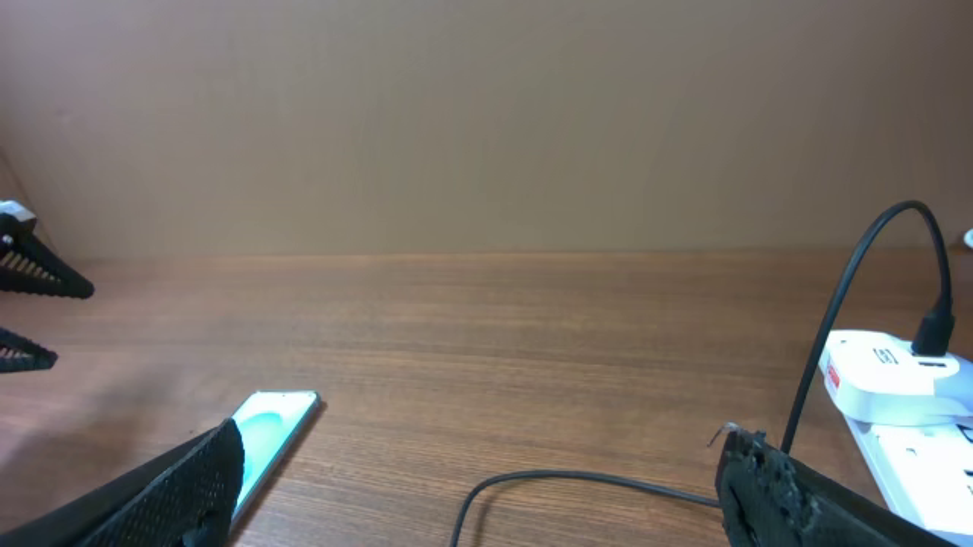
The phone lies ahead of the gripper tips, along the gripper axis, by 0.242 metres.
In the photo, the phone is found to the left of the gripper.
